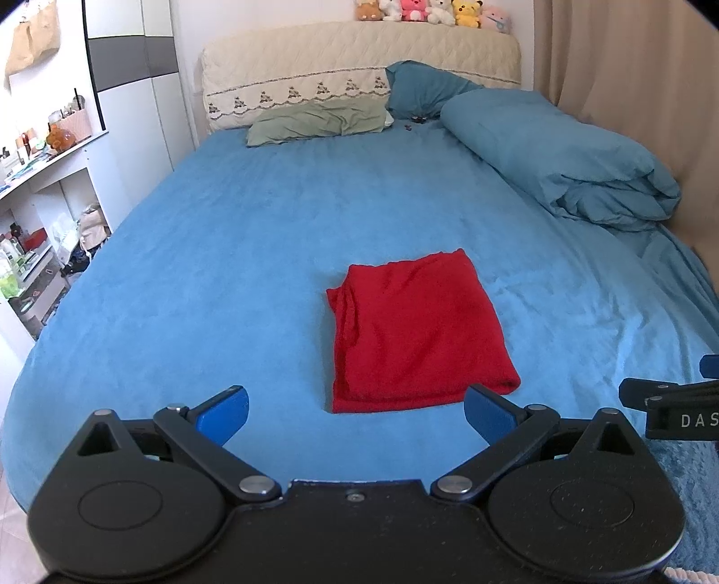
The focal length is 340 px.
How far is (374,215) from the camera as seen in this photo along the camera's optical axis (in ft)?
2.315

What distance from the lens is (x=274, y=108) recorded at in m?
1.498

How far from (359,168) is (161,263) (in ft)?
2.061

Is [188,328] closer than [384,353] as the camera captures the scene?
No

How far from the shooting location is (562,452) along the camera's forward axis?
0.083 metres

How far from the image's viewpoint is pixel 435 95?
1392mm

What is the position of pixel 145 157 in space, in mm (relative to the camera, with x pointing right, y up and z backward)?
(-987, 685, -1132)

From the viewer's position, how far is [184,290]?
54.5 centimetres

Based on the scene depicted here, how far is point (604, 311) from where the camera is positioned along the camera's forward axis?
461mm

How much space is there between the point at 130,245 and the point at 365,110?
1.108 m

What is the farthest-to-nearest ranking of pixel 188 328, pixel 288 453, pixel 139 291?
pixel 139 291 → pixel 188 328 → pixel 288 453

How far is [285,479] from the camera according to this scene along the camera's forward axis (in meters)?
0.306

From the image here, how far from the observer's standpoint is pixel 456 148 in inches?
41.90

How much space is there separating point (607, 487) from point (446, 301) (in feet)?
1.409

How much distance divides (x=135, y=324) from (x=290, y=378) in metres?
0.319

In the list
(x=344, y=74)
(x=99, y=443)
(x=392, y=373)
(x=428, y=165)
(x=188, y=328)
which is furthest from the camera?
(x=344, y=74)

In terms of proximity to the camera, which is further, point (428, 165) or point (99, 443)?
point (428, 165)

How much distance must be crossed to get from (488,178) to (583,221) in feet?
0.974

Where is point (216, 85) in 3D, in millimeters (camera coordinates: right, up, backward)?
(-816, 1225, -1375)

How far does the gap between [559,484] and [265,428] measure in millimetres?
349

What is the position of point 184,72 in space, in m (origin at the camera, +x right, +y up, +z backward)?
(-1.060, 1.389, -1.350)

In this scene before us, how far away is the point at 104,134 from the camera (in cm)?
81.2

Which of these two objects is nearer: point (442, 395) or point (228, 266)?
point (442, 395)
